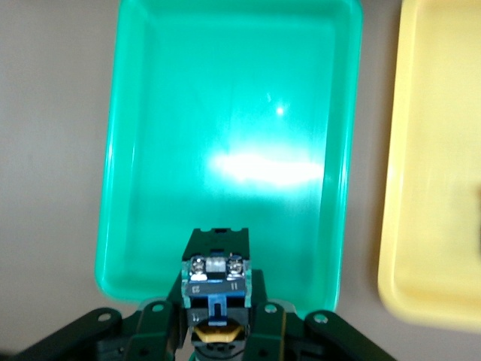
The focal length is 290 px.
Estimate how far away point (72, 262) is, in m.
0.331
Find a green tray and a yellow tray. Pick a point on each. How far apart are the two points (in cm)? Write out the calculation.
Green tray: at (233, 101), depth ≈ 31.7 cm
Yellow tray: at (430, 262), depth ≈ 29.7 cm
Difference in the image plane ≈ 26.6 cm
Depth difference = 31.7 - 29.7 = 2.0 cm
Straight-line distance = √(difference in the image plane² + depth difference²) = √(26.6² + 2.0²) = 26.7 cm
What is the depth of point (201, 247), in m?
0.136
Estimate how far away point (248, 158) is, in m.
0.315
